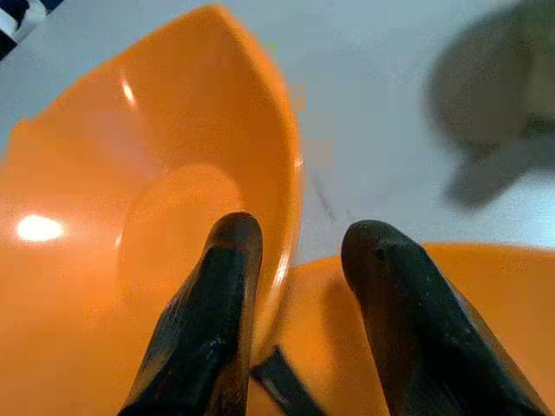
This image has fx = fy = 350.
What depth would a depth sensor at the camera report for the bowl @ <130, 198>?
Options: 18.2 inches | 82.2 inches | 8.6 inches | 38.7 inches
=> 8.6 inches
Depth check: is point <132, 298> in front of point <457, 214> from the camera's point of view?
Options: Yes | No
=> No
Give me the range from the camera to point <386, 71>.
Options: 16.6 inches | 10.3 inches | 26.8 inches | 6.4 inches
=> 6.4 inches
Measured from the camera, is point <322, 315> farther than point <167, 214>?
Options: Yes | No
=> No
